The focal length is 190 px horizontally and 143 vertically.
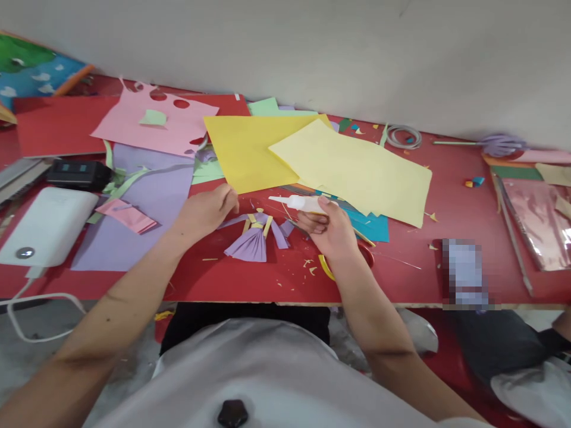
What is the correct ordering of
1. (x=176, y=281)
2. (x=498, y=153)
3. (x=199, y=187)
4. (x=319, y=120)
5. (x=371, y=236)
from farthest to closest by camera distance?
1. (x=498, y=153)
2. (x=319, y=120)
3. (x=371, y=236)
4. (x=199, y=187)
5. (x=176, y=281)

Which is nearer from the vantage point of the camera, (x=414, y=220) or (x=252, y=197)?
(x=252, y=197)

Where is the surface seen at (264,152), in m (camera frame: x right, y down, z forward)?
(-0.044, -0.165, 0.374)

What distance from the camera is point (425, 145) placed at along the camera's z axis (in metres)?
0.526

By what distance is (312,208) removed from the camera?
0.880 ft

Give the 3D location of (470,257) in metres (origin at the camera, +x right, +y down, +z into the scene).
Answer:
(0.398, 0.126, 0.451)

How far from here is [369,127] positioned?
19.45 inches

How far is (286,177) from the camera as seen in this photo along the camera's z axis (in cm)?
37.8

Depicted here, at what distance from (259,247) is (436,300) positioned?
14.96 inches

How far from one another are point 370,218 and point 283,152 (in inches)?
10.18

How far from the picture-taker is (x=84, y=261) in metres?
0.254

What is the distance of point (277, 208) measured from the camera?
0.358 meters

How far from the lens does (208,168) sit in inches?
13.70

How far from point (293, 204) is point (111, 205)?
299 mm

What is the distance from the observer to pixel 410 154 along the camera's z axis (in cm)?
50.2

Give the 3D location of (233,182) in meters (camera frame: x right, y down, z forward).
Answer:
(-0.099, -0.079, 0.344)

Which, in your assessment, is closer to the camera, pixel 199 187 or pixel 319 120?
pixel 199 187

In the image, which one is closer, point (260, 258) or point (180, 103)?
point (260, 258)

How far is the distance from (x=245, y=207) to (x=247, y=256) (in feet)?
0.390

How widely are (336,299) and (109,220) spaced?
0.422 m

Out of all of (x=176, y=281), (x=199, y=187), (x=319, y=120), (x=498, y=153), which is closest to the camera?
(x=176, y=281)

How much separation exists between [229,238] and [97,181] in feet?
0.800

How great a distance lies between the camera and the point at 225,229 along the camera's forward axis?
1.071 feet
